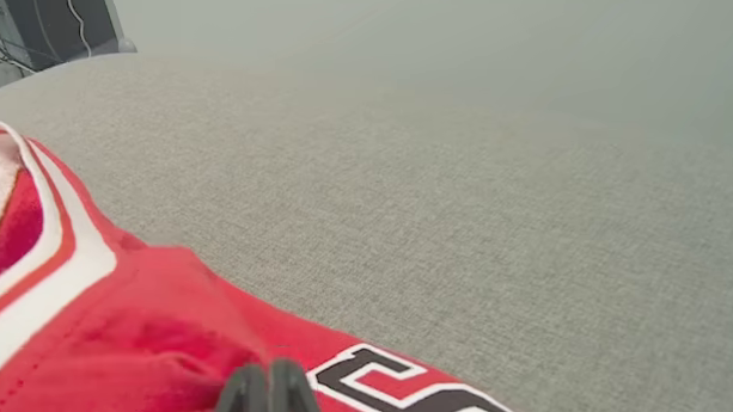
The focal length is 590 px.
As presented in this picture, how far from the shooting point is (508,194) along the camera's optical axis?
26.6 cm

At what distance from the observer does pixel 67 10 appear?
4.977 feet

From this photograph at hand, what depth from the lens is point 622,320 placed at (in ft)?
0.637

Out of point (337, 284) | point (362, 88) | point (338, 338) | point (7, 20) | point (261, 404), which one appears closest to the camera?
point (261, 404)

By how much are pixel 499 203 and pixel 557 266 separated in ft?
0.153

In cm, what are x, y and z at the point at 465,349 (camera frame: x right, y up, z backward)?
(3.1, -4.4, -18.6)

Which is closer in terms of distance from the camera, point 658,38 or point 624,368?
point 624,368

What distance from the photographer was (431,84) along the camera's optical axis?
2.360 ft

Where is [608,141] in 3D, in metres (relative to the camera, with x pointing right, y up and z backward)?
(0.111, 0.028, -0.312)

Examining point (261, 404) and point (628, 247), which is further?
point (628, 247)

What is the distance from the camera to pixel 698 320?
19.3 centimetres

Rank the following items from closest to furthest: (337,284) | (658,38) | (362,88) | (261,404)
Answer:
(261,404)
(337,284)
(362,88)
(658,38)

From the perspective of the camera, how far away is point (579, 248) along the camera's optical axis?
0.228 metres

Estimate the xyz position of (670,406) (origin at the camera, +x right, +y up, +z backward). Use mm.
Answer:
(80, -53, -164)

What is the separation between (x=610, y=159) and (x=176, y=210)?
19.8 centimetres

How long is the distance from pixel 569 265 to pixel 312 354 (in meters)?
0.107

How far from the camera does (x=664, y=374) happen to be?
17.4cm

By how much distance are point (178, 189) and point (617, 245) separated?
19.6 cm

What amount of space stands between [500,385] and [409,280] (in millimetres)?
56

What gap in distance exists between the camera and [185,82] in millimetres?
456

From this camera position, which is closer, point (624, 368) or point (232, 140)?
point (624, 368)

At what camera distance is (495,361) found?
18.1 centimetres

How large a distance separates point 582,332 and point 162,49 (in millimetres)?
916
